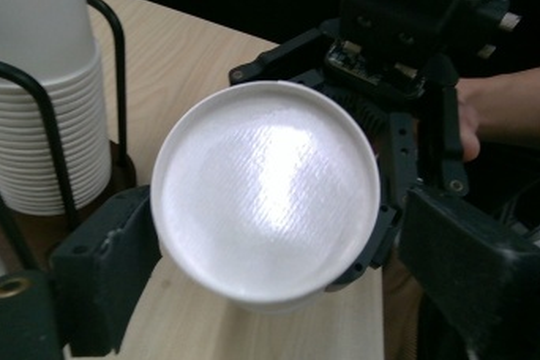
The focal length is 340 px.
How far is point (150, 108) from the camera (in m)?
0.337
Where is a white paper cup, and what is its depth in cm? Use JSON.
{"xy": [266, 179], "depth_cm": 8.8}
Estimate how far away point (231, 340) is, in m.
0.209
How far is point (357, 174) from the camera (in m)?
0.083
